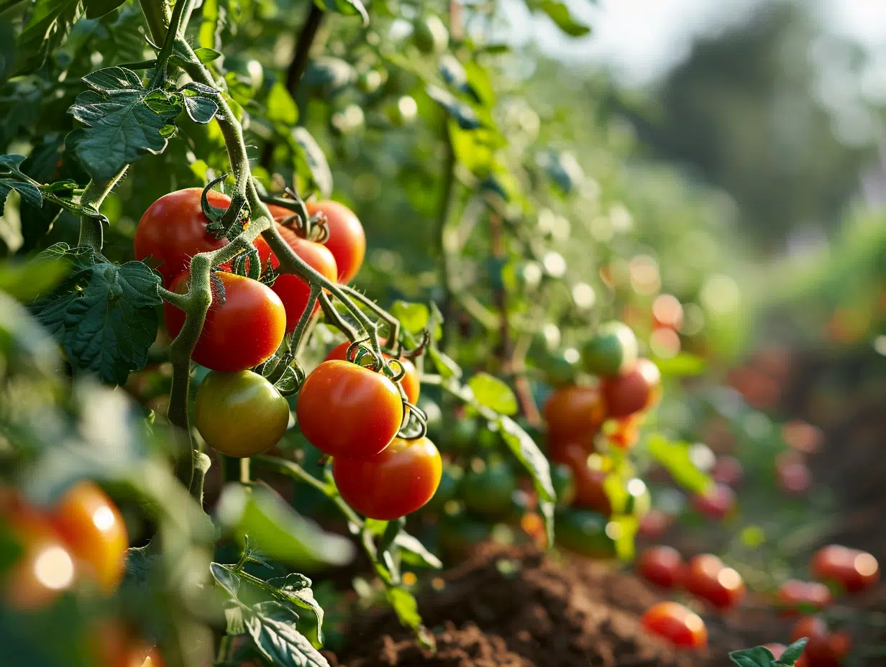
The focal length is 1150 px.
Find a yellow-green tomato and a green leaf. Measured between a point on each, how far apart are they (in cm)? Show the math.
Yellow-green tomato: pixel (239, 412), depth: about 61.1 cm
Green leaf: pixel (278, 529), depth: about 44.3 cm
Difference in the image plane: about 5.6 cm
Depth difference = 61.1 - 44.3 = 16.8 cm
Distance = sqrt(difference in the image plane^2 + depth difference^2) = sqrt(5.6^2 + 16.8^2) = 17.7 cm
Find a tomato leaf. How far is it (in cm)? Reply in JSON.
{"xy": [103, 316], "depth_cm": 58.2}
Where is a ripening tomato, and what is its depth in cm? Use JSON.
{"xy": [234, 323], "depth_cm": 59.4}
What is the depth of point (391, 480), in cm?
67.2
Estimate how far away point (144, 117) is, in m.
0.593
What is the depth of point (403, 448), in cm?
68.2
